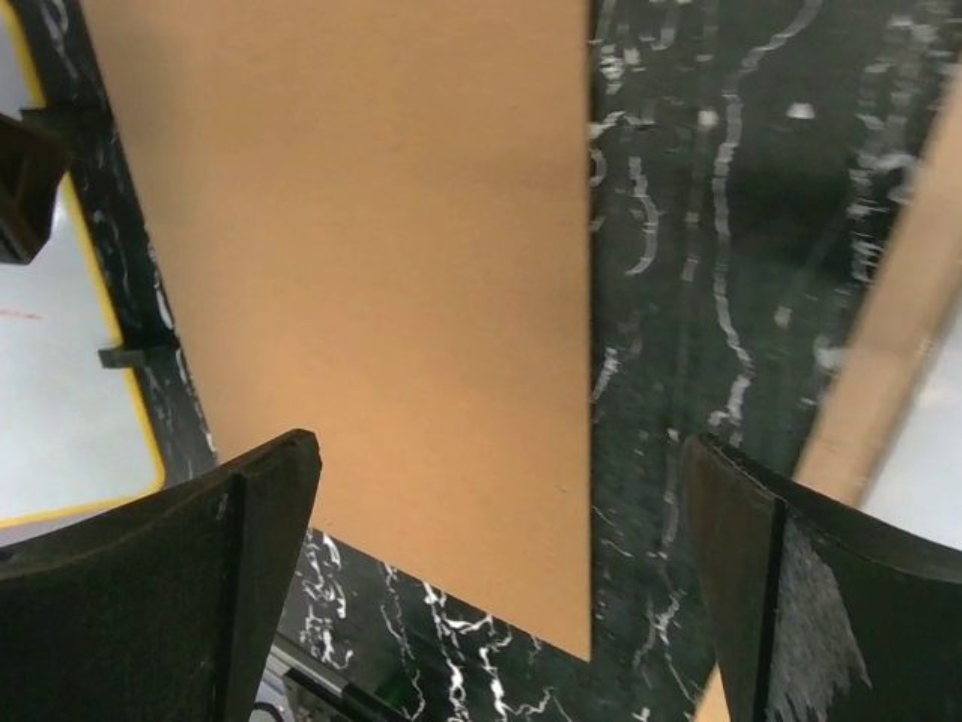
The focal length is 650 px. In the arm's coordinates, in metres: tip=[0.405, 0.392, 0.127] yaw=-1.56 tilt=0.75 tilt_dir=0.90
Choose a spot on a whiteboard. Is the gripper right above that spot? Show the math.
Whiteboard: pixel (21, 432)
Spot straight below the gripper: (678, 316)
Offset right in the picture ~ -0.425 m
Offset up in the picture ~ -0.145 m
Picture right, in the arm's axes = (cos(yaw), sin(yaw)) = (cos(-1.56), sin(-1.56)) = (0.011, -1.000)
Picture up, in the arm's axes = (-sin(yaw), cos(yaw)) = (1.000, 0.011)
Move = offset right * picture right + offset up * picture up = -0.425 * (0.011, -1.000) + (-0.145) * (1.000, 0.011) = (-0.150, 0.423) m
Goal = tip + move = (0.405, 0.392) + (-0.150, 0.423) = (0.255, 0.815) m
Length of the move = sqrt((-0.150)**2 + 0.423**2) = 0.449 m
Lined up (within 0.02 m)? 0.449 >= 0.02, so no
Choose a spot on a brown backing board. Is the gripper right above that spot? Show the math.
Brown backing board: pixel (353, 134)
Spot straight below the gripper: (678, 316)
Offset right in the picture ~ -0.149 m
Offset up in the picture ~ 0.053 m
Picture right, in the arm's axes = (cos(yaw), sin(yaw)) = (cos(-1.56), sin(-1.56)) = (0.011, -1.000)
Picture up, in the arm's axes = (-sin(yaw), cos(yaw)) = (1.000, 0.011)
Move = offset right * picture right + offset up * picture up = -0.149 * (0.011, -1.000) + 0.053 * (1.000, 0.011) = (0.051, 0.150) m
Goal = tip + move = (0.405, 0.392) + (0.051, 0.150) = (0.456, 0.542) m
Length of the move = sqrt(0.051**2 + 0.150**2) = 0.158 m
Lined up (within 0.02 m)? 0.158 >= 0.02, so no
